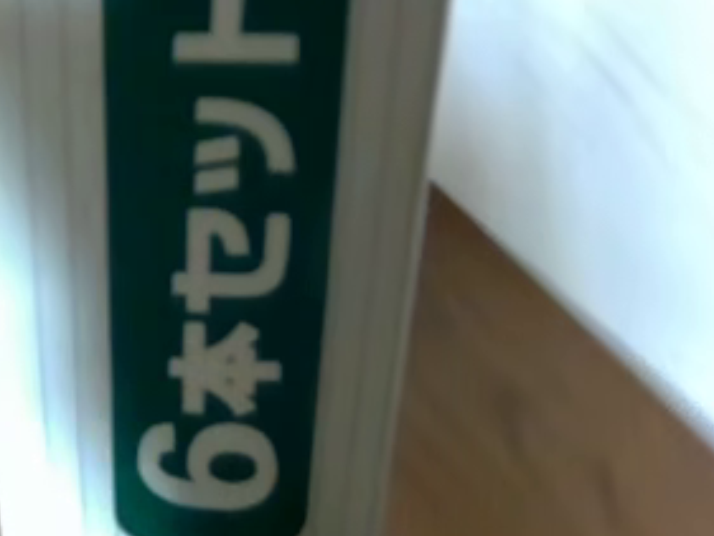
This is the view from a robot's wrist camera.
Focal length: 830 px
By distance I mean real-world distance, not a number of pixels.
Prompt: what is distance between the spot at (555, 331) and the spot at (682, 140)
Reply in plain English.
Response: Somewhere around 6.3 in.

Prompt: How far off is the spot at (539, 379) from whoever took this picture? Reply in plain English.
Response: It's about 20.9 in away.

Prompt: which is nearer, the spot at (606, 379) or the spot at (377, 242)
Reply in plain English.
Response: The spot at (377, 242) is nearer.

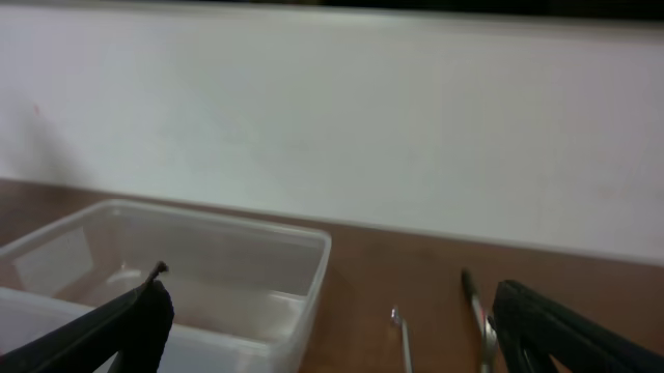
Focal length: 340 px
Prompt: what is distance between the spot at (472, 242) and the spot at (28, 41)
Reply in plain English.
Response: Somewhere around 35.7 in.

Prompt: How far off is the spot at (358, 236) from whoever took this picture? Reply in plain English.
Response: It's about 24.1 in away.

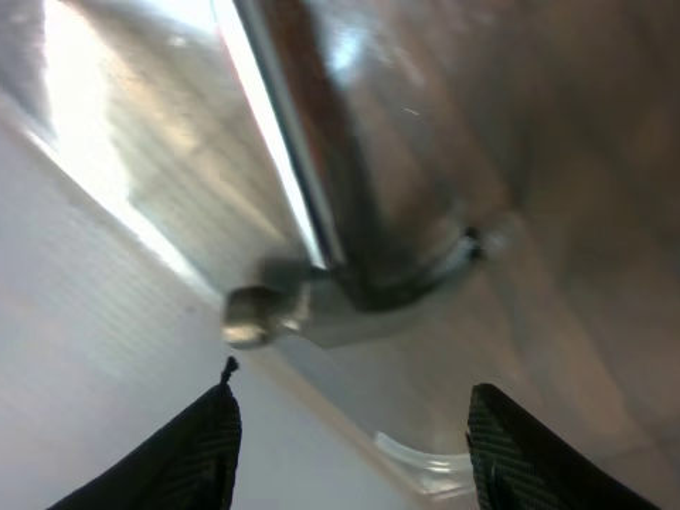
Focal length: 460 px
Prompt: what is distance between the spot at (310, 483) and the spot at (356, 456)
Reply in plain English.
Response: Somewhere around 1.1 in.

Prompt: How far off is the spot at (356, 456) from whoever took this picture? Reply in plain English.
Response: It's about 6.6 in away.

